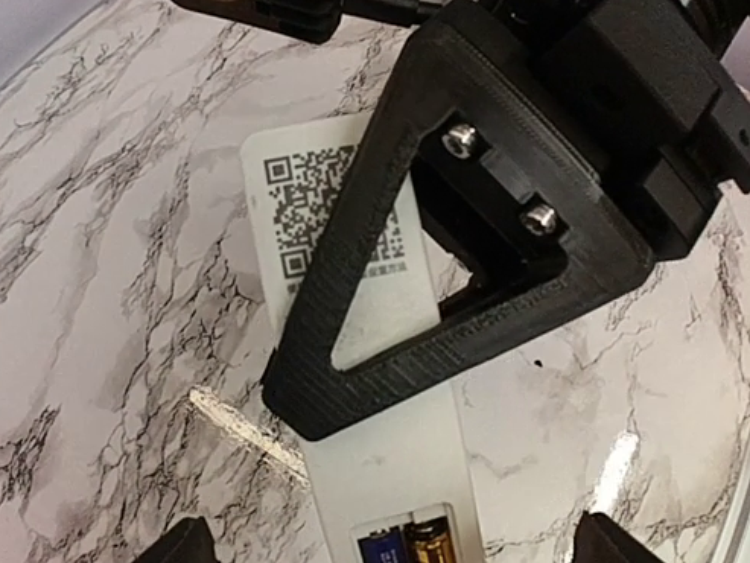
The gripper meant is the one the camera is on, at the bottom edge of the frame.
To point straight at the QR label at (303, 180), the robot's hand shifts in its camera picture up.
Measured sideways from the fingers, the position of the QR label at (303, 180) is 19 mm to the left.
The fingertips would come level with the QR label at (303, 180) after a forward move of 39 mm.
